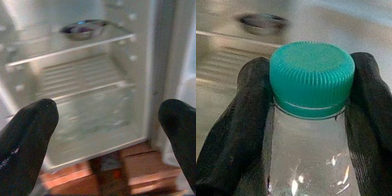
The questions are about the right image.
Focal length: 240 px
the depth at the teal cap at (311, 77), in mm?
Approx. 72 millimetres
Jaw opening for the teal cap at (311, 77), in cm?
Approx. 2.7 centimetres
